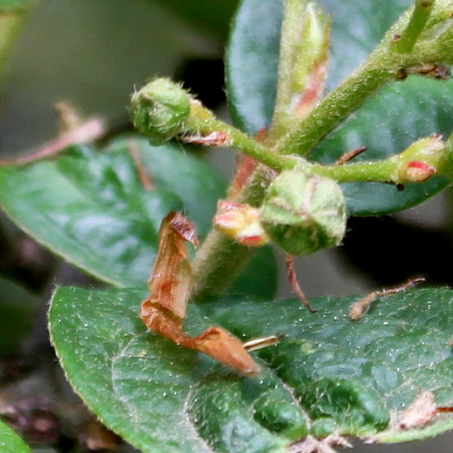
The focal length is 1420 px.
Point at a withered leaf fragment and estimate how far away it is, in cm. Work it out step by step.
Location: (178, 298)
Edges: (160, 224), (242, 374)
Apparent size = sqrt((242 - 160)^2 + (374 - 224)^2) = 171 px
Physical size ≈ 1.1 cm
Distance = focal length * physical size / apparent size = 1420 * 1.1 / 171 = 9.1 cm
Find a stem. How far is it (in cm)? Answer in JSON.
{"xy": [343, 100], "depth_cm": 9.2}
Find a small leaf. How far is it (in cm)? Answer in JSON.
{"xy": [437, 107], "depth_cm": 10.1}
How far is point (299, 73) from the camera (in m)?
0.098
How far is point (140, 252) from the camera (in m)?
0.111
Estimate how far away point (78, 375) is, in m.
0.085
